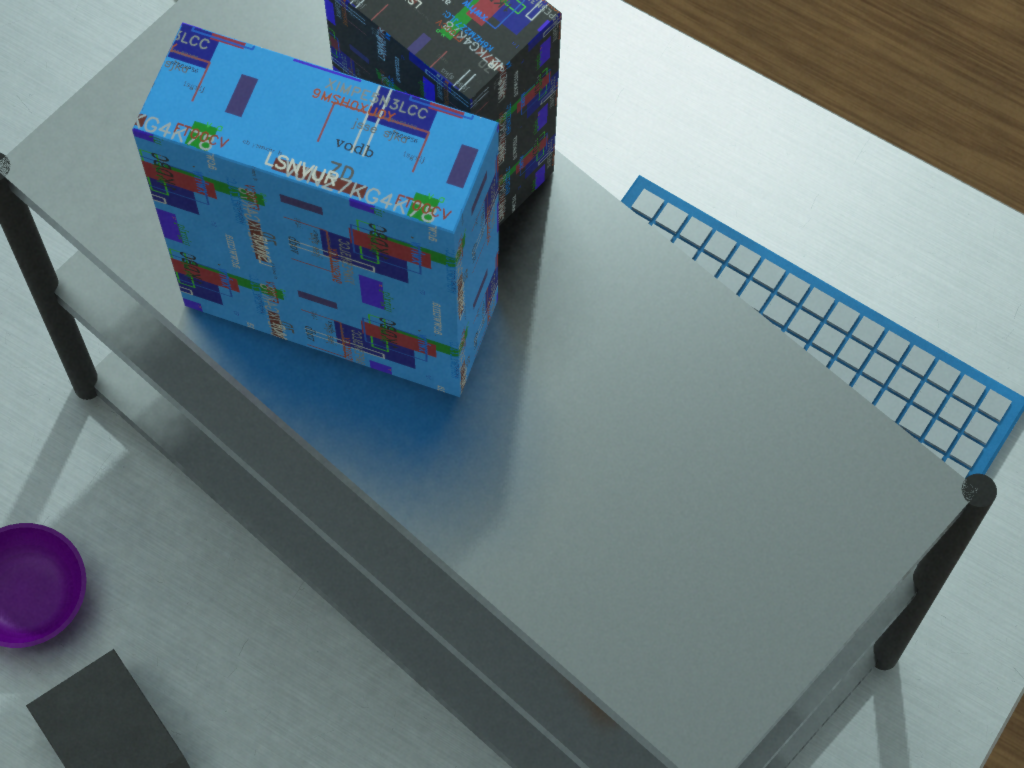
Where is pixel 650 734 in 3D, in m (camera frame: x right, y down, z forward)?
(0.067, 0.171, 1.148)

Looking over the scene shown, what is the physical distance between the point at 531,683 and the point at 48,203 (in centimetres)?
37.2

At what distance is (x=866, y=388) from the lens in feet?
5.049

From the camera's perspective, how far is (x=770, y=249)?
5.231 feet

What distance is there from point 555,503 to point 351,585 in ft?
1.073

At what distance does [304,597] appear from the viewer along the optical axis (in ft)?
4.924

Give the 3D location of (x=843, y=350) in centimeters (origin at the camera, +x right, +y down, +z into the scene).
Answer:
(21.8, -2.2, 154.9)

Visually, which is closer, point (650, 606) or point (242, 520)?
point (650, 606)

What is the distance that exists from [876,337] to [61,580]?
1.808ft

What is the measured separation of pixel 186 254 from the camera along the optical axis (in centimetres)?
116.3

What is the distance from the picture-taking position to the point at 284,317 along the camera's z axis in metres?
1.195

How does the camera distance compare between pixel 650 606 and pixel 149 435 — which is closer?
pixel 650 606

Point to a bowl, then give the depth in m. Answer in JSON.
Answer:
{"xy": [37, 584], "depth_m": 1.499}

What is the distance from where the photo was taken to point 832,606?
1.172m

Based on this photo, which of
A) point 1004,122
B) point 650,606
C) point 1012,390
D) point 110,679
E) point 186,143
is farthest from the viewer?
point 1004,122

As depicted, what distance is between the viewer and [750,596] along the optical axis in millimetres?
1174

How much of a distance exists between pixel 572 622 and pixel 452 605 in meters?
0.171

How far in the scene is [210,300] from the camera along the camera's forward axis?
3.969 ft
